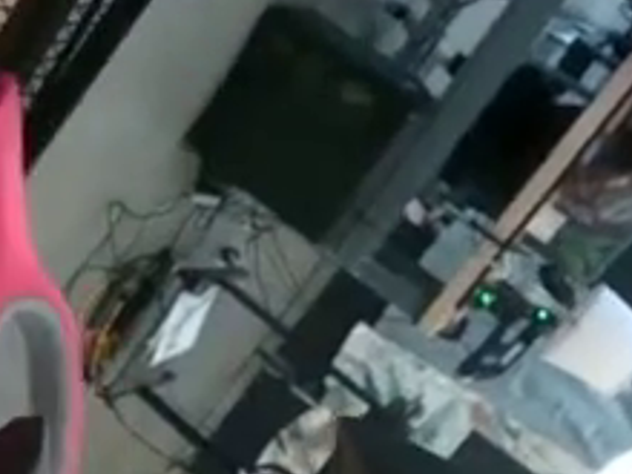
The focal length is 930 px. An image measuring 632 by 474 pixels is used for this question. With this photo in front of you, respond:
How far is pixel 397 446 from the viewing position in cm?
9.8

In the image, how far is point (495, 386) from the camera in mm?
3331

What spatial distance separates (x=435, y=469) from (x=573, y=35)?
296.5 centimetres

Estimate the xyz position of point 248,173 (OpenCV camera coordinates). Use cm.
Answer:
(-19.8, -17.6, 267.0)

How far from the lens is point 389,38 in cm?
314.6

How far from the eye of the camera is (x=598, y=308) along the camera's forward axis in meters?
2.808

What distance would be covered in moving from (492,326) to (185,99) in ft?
3.947

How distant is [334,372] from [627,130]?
47.59 inches

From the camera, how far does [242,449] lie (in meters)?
3.516

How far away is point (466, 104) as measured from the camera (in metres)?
2.600

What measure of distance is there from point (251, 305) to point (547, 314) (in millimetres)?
961

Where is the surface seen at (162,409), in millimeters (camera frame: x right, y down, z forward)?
(-601, 673, 3595)

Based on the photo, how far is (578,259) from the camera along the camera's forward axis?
289.9 centimetres

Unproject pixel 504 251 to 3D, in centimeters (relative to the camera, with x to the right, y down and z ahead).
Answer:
(51.5, 4.6, 282.0)

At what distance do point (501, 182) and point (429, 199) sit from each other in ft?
0.661

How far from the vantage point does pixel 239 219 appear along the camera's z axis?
121.68 inches

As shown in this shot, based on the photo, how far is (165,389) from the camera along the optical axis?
11.861 feet
